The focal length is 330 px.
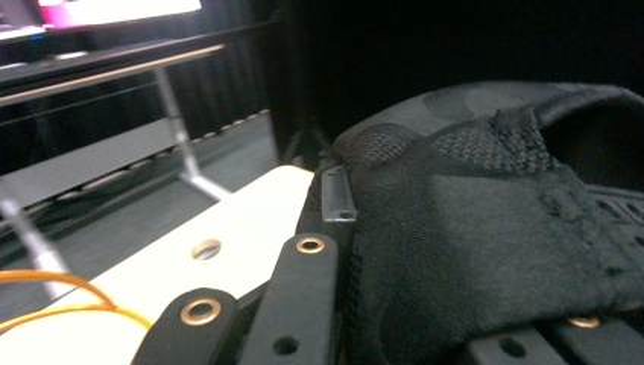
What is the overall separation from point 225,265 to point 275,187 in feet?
0.64

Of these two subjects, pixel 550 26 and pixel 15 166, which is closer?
pixel 550 26

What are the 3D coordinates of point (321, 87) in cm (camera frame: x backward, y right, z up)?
(-152.5, -0.4, 44.1)

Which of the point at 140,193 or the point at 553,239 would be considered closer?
the point at 553,239

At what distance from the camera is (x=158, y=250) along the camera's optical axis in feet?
1.63

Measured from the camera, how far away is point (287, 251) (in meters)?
0.07

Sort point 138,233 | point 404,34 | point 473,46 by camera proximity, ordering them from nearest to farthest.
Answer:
1. point 473,46
2. point 404,34
3. point 138,233

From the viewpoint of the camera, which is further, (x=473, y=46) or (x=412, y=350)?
(x=473, y=46)

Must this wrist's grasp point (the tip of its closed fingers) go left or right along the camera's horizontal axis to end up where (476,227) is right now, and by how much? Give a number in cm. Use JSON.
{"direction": "right", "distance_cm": 2.2}

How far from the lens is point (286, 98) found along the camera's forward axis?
1539 mm

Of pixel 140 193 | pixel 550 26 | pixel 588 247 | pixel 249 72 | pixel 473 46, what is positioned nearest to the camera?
pixel 588 247

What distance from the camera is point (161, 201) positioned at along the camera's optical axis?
1746 mm

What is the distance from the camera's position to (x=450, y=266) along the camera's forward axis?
6.3 centimetres

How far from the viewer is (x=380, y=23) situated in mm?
1160

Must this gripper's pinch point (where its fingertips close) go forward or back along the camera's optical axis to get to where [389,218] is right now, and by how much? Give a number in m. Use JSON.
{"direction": "back", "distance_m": 0.034}

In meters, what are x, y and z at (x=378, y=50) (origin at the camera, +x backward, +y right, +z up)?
(-1.220, 0.210, 0.489)

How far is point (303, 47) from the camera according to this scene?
4.499 ft

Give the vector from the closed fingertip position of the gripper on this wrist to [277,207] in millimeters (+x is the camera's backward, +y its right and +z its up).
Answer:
(-448, -86, -34)

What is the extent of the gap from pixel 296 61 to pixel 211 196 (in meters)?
0.83

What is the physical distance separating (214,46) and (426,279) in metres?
1.33

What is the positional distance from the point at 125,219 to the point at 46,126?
58.4cm

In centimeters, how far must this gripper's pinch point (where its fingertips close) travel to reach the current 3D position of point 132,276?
45.5

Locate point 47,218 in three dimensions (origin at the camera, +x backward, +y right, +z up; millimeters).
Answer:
(-1673, -1404, -180)

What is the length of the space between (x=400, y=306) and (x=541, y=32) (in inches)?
40.33

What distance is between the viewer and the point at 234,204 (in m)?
0.58

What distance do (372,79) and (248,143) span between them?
119.3cm

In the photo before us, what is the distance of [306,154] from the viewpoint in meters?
1.66
